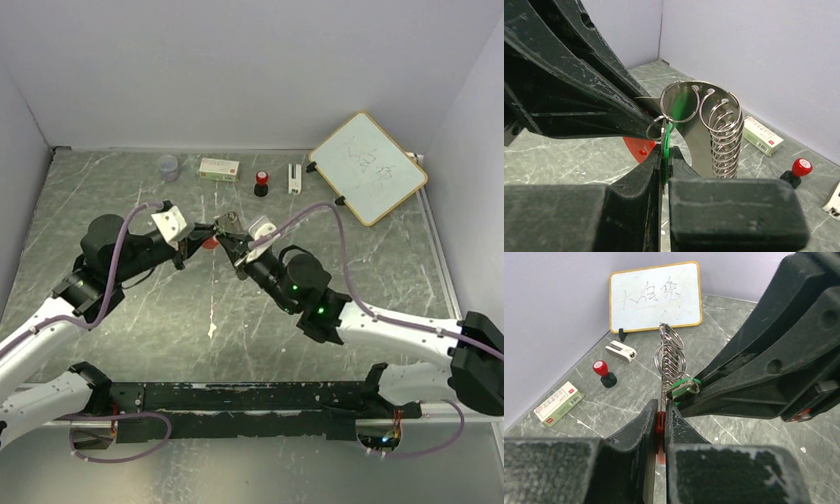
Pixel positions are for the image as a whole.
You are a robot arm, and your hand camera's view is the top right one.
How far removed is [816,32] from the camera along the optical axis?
48.0 centimetres

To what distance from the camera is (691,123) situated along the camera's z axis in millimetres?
131

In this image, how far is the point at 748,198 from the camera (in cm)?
3.3

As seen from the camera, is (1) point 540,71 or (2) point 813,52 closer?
(1) point 540,71

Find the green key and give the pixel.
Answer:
(668,138)

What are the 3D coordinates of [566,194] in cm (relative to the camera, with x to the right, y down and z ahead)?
(-1.8, 1.1, 3.3)

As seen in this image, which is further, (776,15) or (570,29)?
(776,15)

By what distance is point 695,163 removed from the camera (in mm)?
162

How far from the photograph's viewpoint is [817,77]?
0.52 meters

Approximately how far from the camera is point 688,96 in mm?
119

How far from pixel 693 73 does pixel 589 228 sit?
81.1 centimetres

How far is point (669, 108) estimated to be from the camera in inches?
4.91

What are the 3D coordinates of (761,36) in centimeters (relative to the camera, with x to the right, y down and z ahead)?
(23.7, -24.5, 57.1)

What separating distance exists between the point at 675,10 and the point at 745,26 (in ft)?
0.92

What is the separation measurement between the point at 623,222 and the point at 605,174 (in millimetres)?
433

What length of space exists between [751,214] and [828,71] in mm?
604

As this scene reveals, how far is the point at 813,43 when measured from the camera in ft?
1.61
